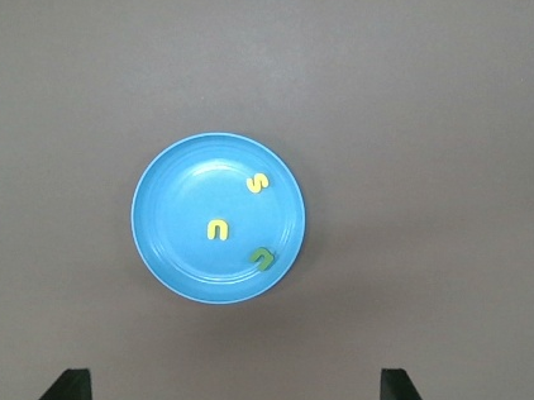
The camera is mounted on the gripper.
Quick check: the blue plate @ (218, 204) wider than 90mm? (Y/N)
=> Y
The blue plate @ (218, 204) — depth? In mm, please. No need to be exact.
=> 577mm
